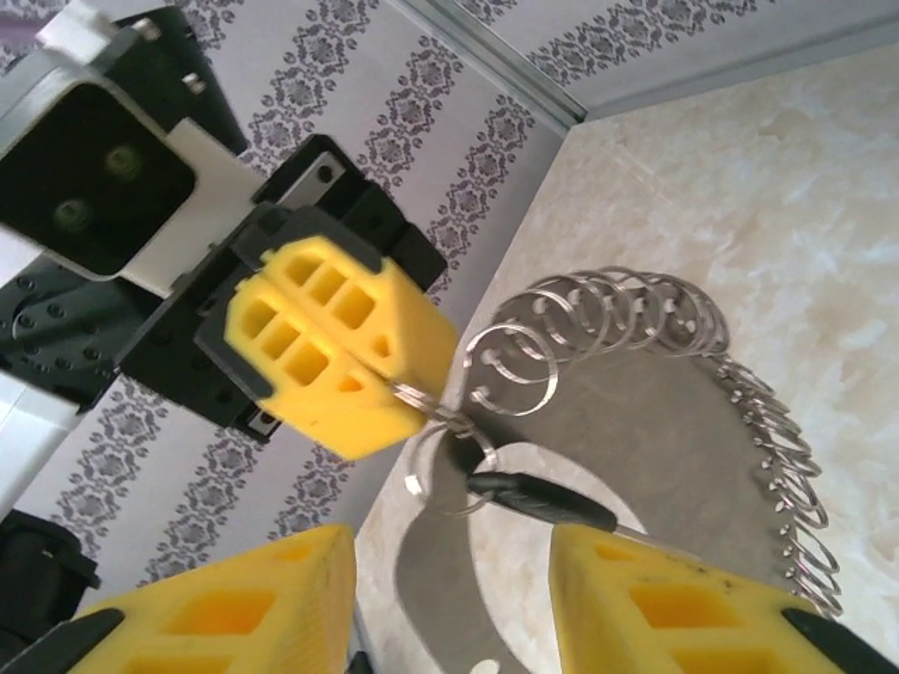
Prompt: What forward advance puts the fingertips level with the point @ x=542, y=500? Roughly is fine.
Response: 1 inch

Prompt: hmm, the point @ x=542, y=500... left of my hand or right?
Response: right

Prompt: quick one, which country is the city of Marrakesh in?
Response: Marrakesh is in Morocco.

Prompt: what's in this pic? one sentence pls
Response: A robot gripper with yellow fingers is holding a thin metal ring near a flat grey curved piece that has more rings along its edge.

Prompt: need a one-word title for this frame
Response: Rings

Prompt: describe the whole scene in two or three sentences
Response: A second gripper with yellow fingers reaches in from the left and pinches a metal ring, while the camera's own yellow fingers show along the bottom. A flat grey curved piece edged with metal rings lies on a beige marbled surface, and a thin tool with a black end is close to the held ring. Behind are pale panels with dark floral stripes.

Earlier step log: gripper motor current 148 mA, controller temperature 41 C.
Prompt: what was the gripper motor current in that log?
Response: The gripper motor current was 148 mA.

